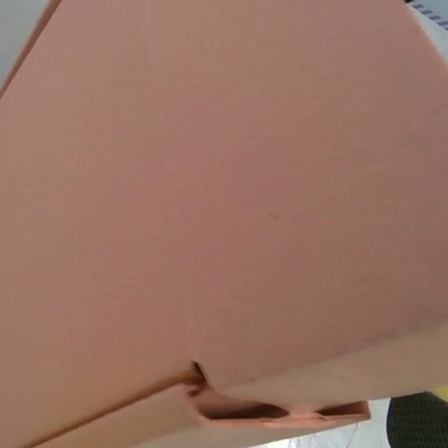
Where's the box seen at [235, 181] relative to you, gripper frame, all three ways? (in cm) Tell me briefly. Head 1.1cm right, 4.8cm up and 0.1cm back.
